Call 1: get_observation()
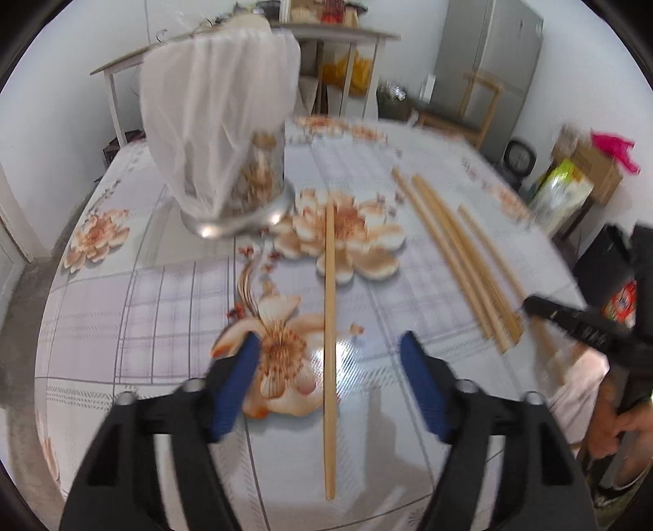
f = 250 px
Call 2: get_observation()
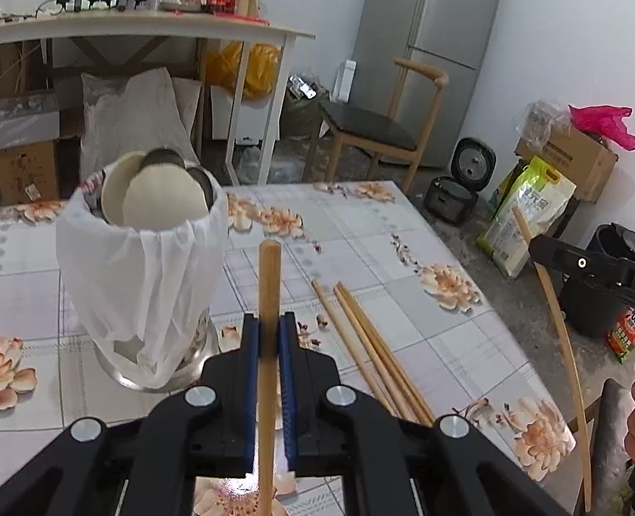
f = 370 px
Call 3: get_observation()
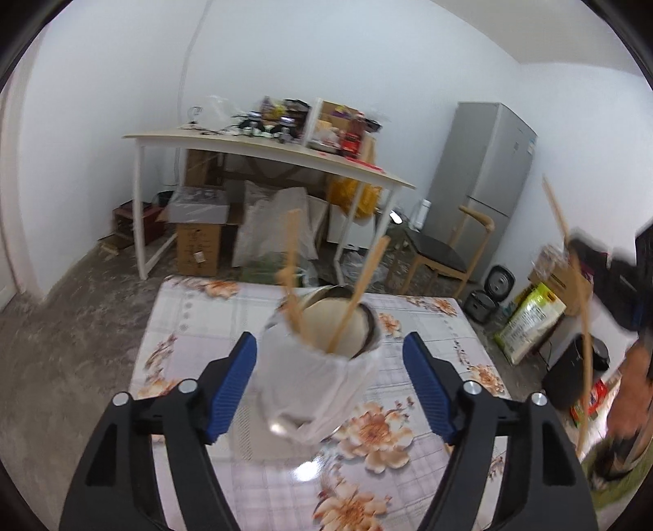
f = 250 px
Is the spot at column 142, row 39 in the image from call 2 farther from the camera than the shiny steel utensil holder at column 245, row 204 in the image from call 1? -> yes
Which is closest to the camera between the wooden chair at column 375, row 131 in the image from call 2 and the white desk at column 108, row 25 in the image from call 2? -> the white desk
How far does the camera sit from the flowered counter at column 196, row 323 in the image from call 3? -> 0.374 m
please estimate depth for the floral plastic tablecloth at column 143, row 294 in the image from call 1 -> 0.160 m
